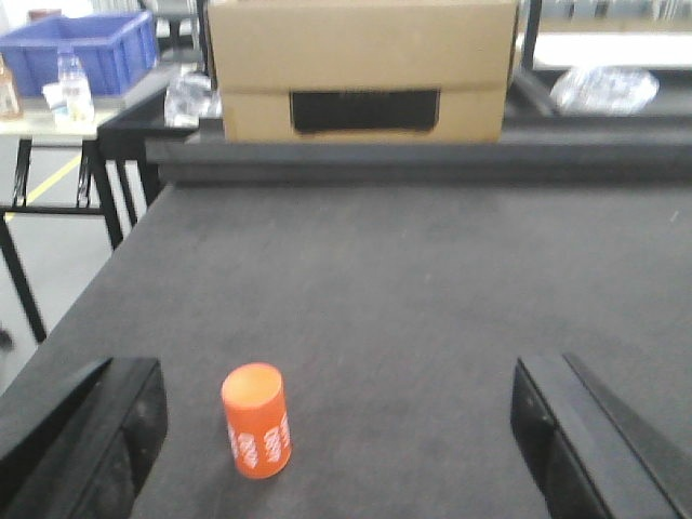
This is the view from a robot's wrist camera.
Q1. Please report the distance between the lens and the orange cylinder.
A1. Close to 395 millimetres.

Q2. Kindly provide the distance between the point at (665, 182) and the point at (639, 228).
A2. My estimate is 186 millimetres.

